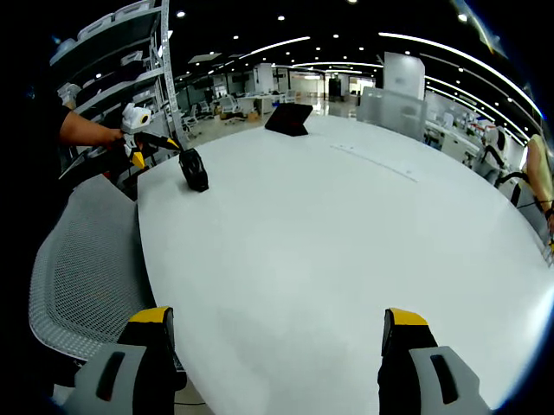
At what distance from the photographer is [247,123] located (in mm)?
3540

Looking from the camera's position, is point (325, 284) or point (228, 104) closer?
point (325, 284)

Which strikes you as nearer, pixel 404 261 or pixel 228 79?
pixel 404 261

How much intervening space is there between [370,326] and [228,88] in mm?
6547

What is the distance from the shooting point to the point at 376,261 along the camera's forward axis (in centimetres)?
21.8

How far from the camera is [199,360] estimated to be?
0.442 ft

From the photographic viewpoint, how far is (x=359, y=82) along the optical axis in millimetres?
4251

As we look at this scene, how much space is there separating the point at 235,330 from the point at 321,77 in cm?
675.0

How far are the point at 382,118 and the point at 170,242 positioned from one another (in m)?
1.297

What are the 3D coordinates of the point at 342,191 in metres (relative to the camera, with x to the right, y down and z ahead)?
(0.123, -0.056, 0.340)

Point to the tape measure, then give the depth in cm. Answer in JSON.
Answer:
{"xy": [192, 169], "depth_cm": 36.2}

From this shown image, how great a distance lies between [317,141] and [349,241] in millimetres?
427

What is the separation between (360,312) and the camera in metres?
0.172

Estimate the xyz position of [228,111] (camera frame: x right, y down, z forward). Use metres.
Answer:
(-1.240, -2.675, 3.803)

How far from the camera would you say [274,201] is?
32.8 centimetres

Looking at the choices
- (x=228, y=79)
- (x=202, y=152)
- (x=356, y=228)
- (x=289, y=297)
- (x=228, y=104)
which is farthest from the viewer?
(x=228, y=79)

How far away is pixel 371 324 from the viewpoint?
0.159 metres

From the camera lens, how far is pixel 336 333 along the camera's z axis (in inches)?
6.24
